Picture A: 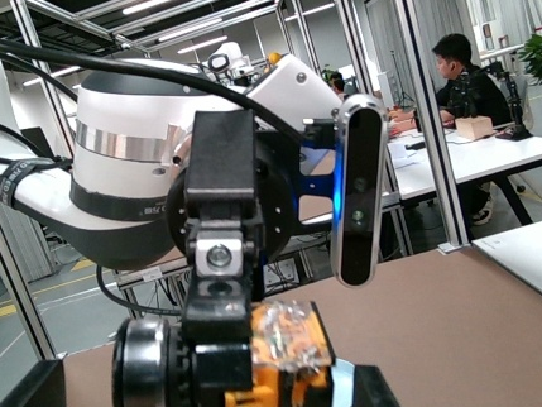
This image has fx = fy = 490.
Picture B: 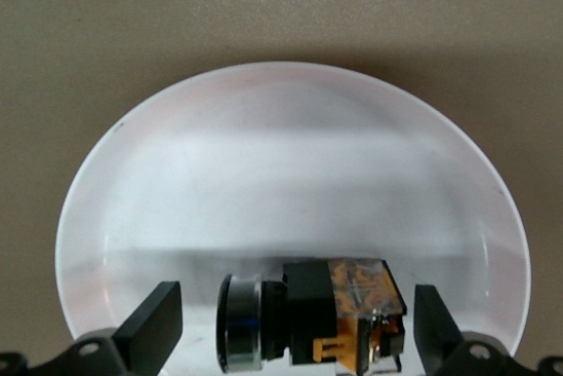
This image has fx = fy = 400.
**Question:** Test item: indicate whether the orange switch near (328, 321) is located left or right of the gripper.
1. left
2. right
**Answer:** 2.

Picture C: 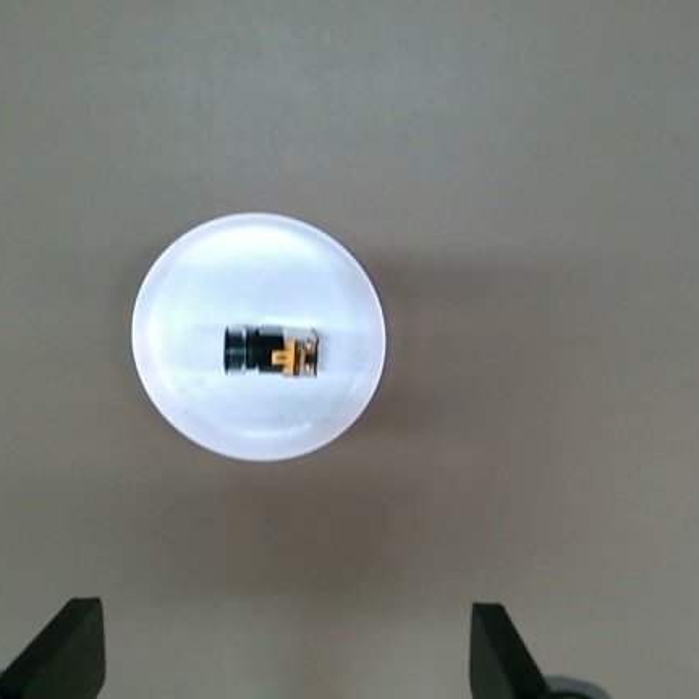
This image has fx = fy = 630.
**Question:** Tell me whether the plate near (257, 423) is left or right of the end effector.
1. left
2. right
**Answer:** 1.

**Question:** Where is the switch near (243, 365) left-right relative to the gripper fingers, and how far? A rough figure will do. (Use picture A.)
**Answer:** right by 1 cm

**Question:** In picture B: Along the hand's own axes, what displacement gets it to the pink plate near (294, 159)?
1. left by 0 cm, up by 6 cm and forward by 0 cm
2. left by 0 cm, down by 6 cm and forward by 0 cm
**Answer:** 1.

